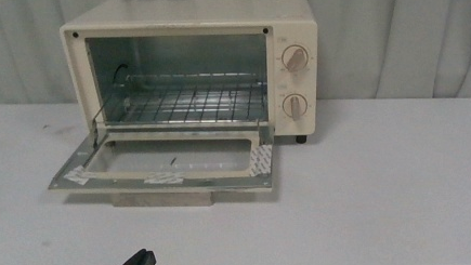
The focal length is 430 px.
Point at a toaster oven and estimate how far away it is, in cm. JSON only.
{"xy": [187, 84], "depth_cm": 78.2}
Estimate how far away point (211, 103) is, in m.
0.733
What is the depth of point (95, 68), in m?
0.631
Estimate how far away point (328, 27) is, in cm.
75.2
